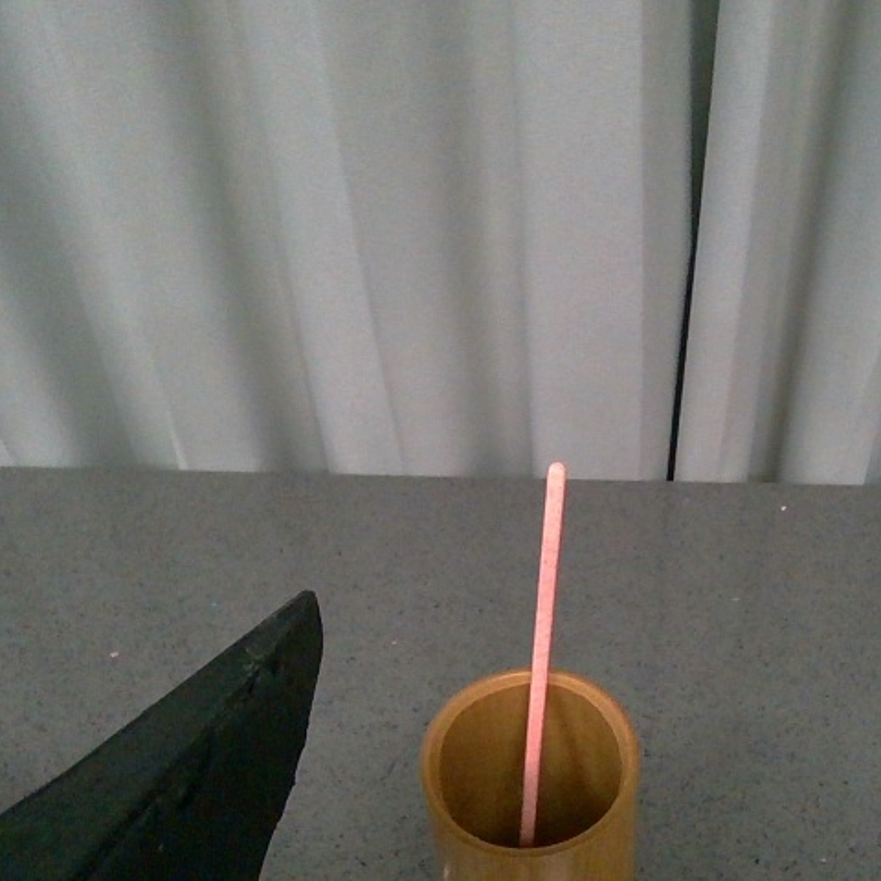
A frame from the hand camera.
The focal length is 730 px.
Input: Compute the distance along the gripper's forward axis from the finger tips to the holder at (593,775). I need it in millimeters. Digits only.
Output: 114
